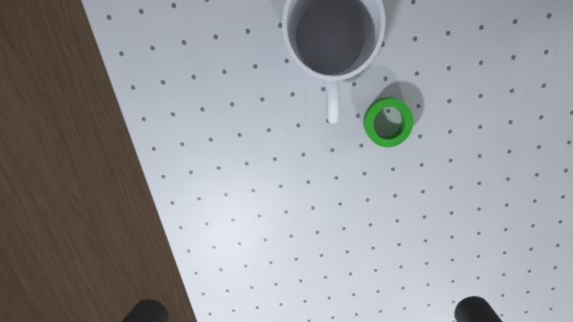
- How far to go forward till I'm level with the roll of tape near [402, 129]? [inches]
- 10.0 in
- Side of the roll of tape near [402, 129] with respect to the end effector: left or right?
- Right
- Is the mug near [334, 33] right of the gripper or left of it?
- Right
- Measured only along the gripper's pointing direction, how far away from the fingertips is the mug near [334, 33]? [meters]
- 0.258 m
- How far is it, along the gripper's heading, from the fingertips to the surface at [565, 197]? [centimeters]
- 27.3 cm
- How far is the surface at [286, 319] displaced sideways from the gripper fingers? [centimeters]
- 4.4 cm to the left
